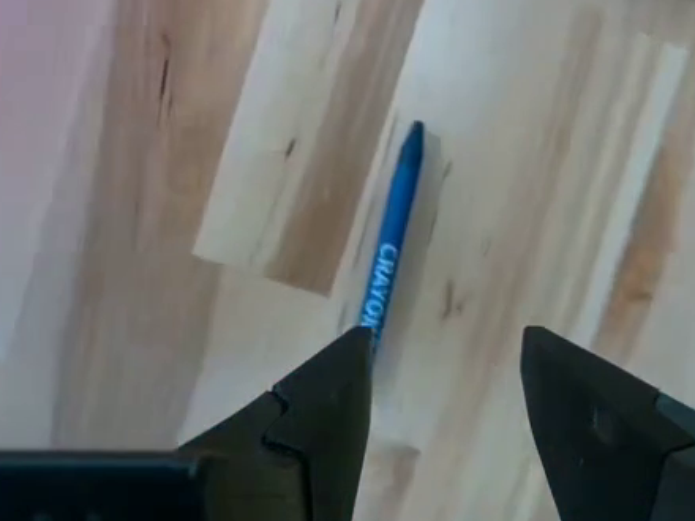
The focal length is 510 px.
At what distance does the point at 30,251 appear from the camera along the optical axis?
0.164 meters

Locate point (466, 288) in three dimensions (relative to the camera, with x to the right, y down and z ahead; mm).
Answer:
(39, 9, 162)

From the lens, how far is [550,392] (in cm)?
8.6

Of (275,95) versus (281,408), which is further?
(275,95)

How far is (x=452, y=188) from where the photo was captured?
0.525 ft

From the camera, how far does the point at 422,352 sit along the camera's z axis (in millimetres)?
163

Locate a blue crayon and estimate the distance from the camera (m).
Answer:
(386, 251), 0.159 m

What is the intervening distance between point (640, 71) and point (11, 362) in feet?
0.712

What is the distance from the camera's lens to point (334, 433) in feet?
0.226

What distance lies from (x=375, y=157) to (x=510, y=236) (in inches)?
1.98

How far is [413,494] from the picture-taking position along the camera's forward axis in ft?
0.545

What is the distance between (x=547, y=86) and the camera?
157mm

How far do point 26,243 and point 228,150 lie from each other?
0.066 metres

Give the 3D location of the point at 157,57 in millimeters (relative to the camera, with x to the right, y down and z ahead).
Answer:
(-56, -61, 160)

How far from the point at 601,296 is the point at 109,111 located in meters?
0.164

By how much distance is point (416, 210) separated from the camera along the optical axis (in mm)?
161

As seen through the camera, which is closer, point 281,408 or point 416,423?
point 281,408

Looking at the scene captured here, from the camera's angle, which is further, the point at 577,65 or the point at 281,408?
the point at 577,65
